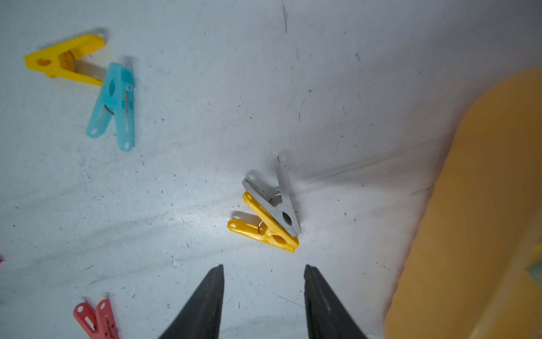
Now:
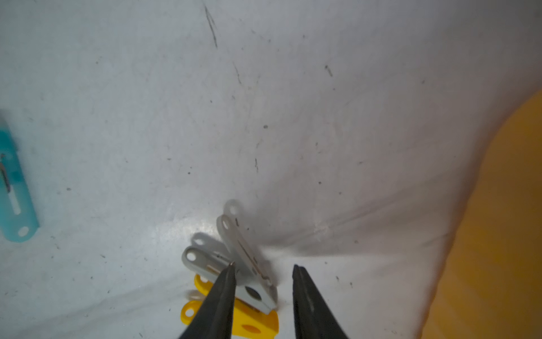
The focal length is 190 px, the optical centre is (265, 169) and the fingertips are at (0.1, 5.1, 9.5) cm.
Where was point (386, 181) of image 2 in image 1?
[388, 140]
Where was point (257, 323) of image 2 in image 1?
[284, 235]
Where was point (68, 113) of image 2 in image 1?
[176, 65]
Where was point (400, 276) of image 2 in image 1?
[391, 218]
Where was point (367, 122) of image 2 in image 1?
[380, 95]
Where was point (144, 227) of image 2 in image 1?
[211, 155]
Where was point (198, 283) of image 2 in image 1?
[246, 199]
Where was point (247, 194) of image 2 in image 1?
[289, 138]
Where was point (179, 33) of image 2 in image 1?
[263, 20]
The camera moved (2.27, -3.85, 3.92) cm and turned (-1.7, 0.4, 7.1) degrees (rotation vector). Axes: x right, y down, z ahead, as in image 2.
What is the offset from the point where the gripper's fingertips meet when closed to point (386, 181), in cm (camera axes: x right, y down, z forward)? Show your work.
Match in image 1: (388, 140)
Lens distortion: small
With the camera's turn undone = (388, 140) rotated by (1.7, -0.4, -7.1) degrees = (382, 119)
Disparity in y = 119 − 181 = -62 px
Pixels from centre = 119 − 169 = -50 px
Depth = (focal length × move down − pixels from centre × move ahead) / disparity = (190 × (-3.85) − (-50) × 3.92) / (-62) = (-731.5 − (-196)) / (-62) = -535.5 / (-62) = 8.6 cm
Right of the camera = (x − centre x) × depth / focal length = (386 − 265) × 8.6 / 190 = 5.5 cm
Down from the camera = (y − centre y) × depth / focal length = (181 − 169) × 8.6 / 190 = 0.5 cm
Offset = (right, down, depth) − fingertips = (5.5, 0.5, 8.6) − (0.1, 5.1, 9.5) = (5.4, -4.6, -0.9) cm
Between the fingers? no
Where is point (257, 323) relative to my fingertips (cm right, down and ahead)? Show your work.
Match in image 1: (284, 235)
Lens distortion: small
With the camera's turn undone = (284, 235) rotated by (1.7, -0.4, -7.1) degrees = (290, 226)
Disparity in y = 226 − 323 = -97 px
Pixels from centre = 226 − 169 = 57 px
Depth = (focal length × move down − pixels from centre × move ahead) / disparity = (190 × (-3.85) − 57 × 3.92) / (-97) = (-731.5 − 223.44) / (-97) = -954.94 / (-97) = 9.8 cm
Right of the camera ≈ -0.4 cm
Down from the camera ≈ 7.5 cm
Offset = (right, down, depth) − fingertips = (-0.4, 7.5, 9.8) − (0.1, 5.1, 9.5) = (-0.5, 2.4, 0.3) cm
Between the fingers? no
